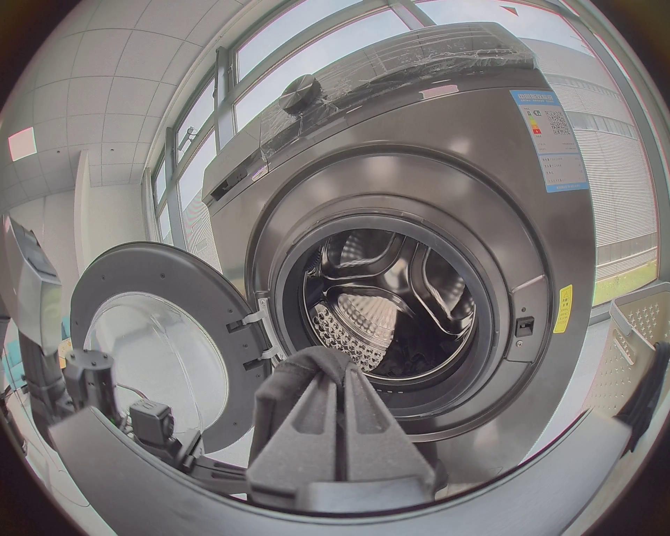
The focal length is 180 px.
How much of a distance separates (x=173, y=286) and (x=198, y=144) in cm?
214.8

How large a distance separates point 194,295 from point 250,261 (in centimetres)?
11.1

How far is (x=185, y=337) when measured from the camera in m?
0.23

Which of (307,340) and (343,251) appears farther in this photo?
(343,251)

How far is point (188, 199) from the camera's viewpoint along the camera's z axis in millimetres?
1725

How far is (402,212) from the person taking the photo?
17.5 cm

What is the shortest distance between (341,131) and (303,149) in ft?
0.17

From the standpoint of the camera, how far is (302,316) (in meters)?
0.35

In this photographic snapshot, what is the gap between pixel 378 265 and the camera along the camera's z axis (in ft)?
1.61

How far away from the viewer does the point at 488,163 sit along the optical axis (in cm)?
12.1

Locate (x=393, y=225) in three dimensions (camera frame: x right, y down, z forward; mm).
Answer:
(59, -43, 181)

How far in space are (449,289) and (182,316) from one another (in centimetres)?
58.4

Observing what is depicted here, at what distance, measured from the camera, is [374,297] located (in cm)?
52.5

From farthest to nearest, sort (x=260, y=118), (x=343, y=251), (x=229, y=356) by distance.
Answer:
(x=343, y=251) → (x=229, y=356) → (x=260, y=118)

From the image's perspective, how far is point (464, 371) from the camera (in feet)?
0.62

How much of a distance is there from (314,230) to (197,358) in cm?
28.0

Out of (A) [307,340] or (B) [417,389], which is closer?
(B) [417,389]

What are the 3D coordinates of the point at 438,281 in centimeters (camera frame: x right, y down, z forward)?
(26.7, 3.7, 43.6)

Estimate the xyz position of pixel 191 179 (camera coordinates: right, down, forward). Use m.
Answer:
(-1.695, -1.030, 1.637)

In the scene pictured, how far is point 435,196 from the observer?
0.518ft

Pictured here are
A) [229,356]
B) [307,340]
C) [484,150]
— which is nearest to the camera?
[484,150]

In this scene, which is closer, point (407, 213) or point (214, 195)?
point (407, 213)

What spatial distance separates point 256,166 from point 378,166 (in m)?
0.18
